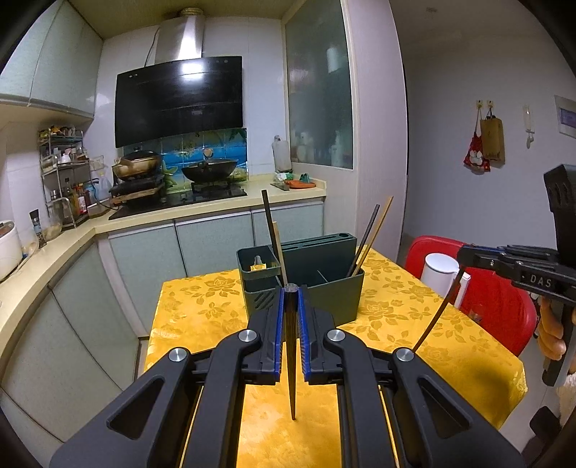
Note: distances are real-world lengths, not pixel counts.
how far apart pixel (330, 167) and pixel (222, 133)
The distance is about 31.4 inches.
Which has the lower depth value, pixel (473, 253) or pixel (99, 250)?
It's pixel (473, 253).
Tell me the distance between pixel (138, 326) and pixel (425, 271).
About 57.3 inches.
